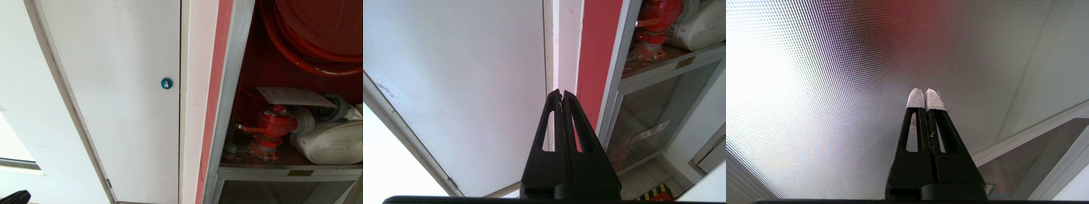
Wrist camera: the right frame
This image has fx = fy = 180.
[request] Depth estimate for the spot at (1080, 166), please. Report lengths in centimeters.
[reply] Around 46.8 centimeters.
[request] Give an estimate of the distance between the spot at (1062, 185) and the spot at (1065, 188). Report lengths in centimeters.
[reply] About 1.1 centimeters apart.
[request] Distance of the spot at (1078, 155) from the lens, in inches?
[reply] It's about 17.9 inches away.
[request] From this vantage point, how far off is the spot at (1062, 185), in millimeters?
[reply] The camera is 529 millimeters from the spot at (1062, 185).
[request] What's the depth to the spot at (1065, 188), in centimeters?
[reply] The camera is 52.5 centimeters from the spot at (1065, 188).
